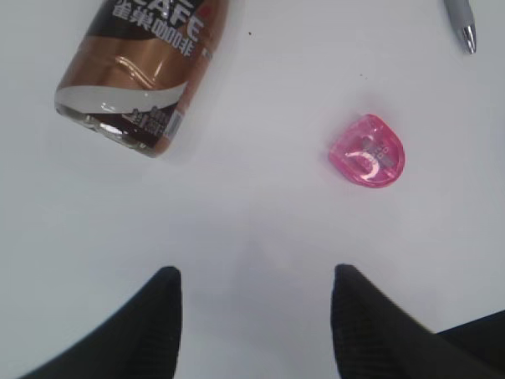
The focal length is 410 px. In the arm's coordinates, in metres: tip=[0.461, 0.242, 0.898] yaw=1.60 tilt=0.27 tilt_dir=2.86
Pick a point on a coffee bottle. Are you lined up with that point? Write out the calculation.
Coffee bottle: at (129, 84)
Spot straight below the gripper: (236, 215)
Offset right in the image ≈ -0.050 m
Offset up in the image ≈ 0.069 m
Image right, in the arm's axes = (cos(yaw), sin(yaw)) = (cos(1.60), sin(1.60)) = (-0.029, 1.000)
Image up, in the arm's axes = (-sin(yaw), cos(yaw)) = (-1.000, -0.029)
Move = offset right × image right + offset up × image up = -0.050 × (-0.029, 1.000) + 0.069 × (-1.000, -0.029) = (-0.068, -0.052) m
New position = tip + move = (0.461, 0.242) + (-0.068, -0.052) = (0.393, 0.190) m
Length of the move = √((-0.068)² + (-0.052)²) = 0.086 m
Lined up (within 0.02 m)? 0.086 ≥ 0.02, so no
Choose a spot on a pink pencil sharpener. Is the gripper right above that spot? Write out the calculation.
Pink pencil sharpener: at (369, 154)
Spot straight below the gripper: (236, 215)
Offset right in the image ≈ 0.077 m
Offset up in the image ≈ 0.038 m
Image right, in the arm's axes = (cos(yaw), sin(yaw)) = (cos(1.60), sin(1.60)) = (-0.029, 1.000)
Image up, in the arm's axes = (-sin(yaw), cos(yaw)) = (-1.000, -0.029)
Move = offset right × image right + offset up × image up = 0.077 × (-0.029, 1.000) + 0.038 × (-1.000, -0.029) = (-0.040, 0.076) m
New position = tip + move = (0.461, 0.242) + (-0.040, 0.076) = (0.421, 0.318) m
Length of the move = √((-0.040)² + 0.076²) = 0.086 m
Lined up (within 0.02 m)? 0.086 ≥ 0.02, so no
